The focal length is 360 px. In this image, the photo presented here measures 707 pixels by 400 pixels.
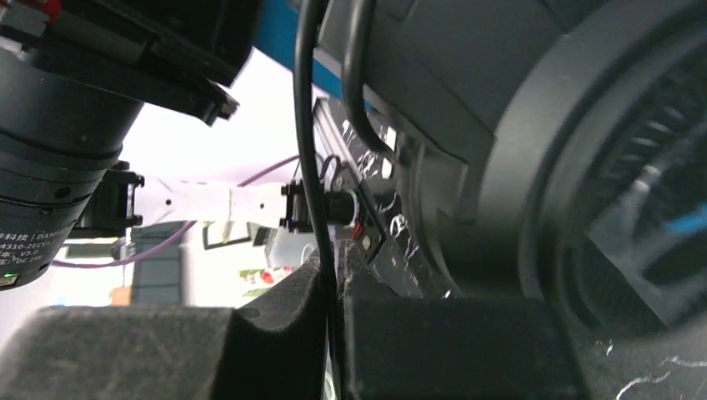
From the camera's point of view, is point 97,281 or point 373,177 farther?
point 97,281

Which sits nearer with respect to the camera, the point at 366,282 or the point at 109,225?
the point at 366,282

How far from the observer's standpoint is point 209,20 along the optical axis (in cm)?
14.8

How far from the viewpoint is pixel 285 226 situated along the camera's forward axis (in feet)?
1.735

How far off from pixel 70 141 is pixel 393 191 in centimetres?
43.4

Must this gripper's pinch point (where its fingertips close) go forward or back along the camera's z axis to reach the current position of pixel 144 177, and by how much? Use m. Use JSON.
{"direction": "forward", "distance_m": 0.276}

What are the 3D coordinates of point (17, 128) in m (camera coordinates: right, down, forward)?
(-0.118, -0.026, 0.125)

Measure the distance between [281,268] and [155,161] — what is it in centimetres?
38.7

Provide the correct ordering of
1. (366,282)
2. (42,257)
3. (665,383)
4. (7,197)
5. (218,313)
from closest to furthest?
(218,313) < (366,282) < (7,197) < (42,257) < (665,383)

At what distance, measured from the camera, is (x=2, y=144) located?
0.411ft

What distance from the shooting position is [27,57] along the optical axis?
0.335ft

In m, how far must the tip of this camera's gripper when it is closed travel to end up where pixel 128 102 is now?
0.100

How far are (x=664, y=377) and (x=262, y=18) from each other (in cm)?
33.6

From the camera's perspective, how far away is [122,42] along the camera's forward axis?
0.120m

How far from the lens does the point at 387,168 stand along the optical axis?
54.7cm

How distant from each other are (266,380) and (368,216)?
54.5 centimetres

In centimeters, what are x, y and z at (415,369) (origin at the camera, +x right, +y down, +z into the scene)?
(0.5, 1.4, 3.0)

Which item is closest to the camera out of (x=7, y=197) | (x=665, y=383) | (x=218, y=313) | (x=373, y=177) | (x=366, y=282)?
(x=218, y=313)

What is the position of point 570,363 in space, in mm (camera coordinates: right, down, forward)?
(18, 13, 30)

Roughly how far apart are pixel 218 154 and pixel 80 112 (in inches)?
28.71

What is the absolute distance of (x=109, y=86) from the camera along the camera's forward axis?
121 mm

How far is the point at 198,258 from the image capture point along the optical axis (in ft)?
8.085

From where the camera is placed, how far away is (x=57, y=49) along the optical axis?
0.104m

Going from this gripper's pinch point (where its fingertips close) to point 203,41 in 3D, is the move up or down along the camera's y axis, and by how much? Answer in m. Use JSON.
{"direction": "up", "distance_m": 0.084}

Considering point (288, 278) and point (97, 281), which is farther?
point (97, 281)

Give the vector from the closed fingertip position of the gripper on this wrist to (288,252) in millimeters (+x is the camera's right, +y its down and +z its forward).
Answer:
(-167, 114, 818)
